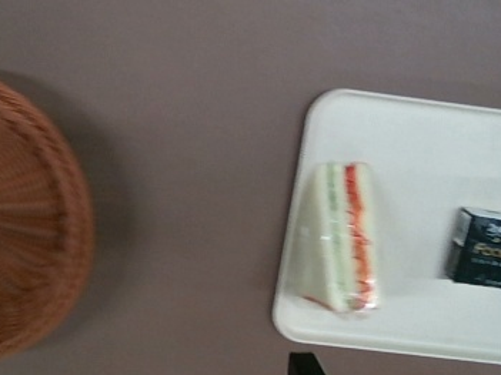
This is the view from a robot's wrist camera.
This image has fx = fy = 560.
Which half of the frame is the worse place to drop a tool that must not touch the black box seen at <486, 247>, left or right?
=> right
If the photo were rotated 180 degrees, which side would the black box seen at <486, 247> end up on, right or left?
=> left
